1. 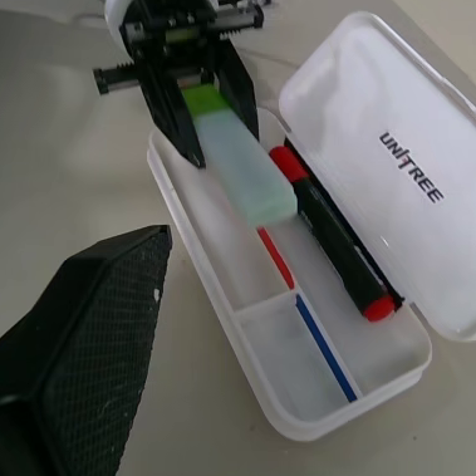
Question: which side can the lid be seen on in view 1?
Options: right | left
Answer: right

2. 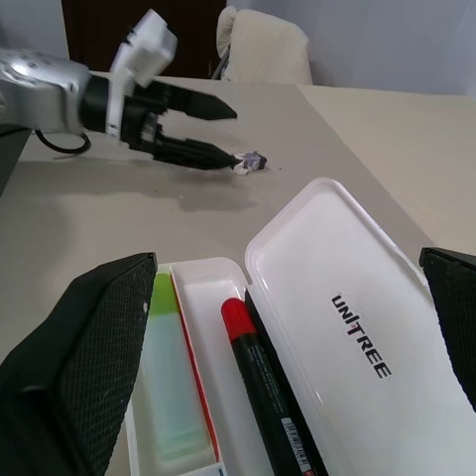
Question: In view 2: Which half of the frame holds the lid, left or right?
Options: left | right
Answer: right

